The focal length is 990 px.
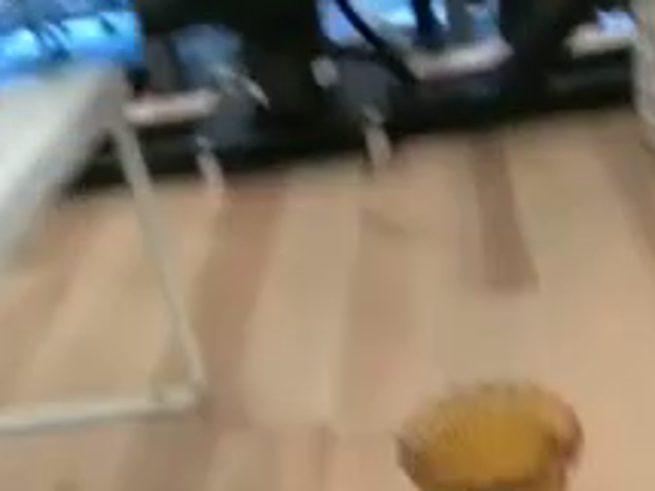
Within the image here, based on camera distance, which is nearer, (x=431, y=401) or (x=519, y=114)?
(x=431, y=401)

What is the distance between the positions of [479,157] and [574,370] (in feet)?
0.855

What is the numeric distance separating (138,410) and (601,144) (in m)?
0.337

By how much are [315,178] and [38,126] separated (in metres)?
0.355

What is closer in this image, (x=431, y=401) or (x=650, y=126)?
(x=431, y=401)

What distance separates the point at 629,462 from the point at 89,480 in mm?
211

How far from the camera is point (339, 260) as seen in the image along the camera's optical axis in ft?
1.755

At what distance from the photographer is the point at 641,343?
403 mm

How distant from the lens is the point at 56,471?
1.332 feet

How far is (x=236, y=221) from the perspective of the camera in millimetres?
615

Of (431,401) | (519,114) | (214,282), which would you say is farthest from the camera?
(519,114)

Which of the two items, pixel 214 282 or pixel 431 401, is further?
pixel 214 282

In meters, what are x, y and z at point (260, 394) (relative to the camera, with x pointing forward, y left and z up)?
(0.426, 0.029, -0.065)

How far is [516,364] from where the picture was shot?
0.408 meters

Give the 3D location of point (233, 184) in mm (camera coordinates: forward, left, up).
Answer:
(675, 62, 39)

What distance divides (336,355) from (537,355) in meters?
0.091

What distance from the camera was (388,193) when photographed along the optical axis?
608 millimetres

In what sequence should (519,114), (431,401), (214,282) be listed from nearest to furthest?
1. (431,401)
2. (214,282)
3. (519,114)

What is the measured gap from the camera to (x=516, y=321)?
0.439m

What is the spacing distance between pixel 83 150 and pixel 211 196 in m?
0.345

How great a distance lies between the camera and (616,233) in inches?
19.66

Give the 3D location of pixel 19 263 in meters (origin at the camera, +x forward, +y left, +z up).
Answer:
(0.622, 0.188, -0.013)

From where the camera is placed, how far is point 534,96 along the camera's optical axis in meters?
0.664
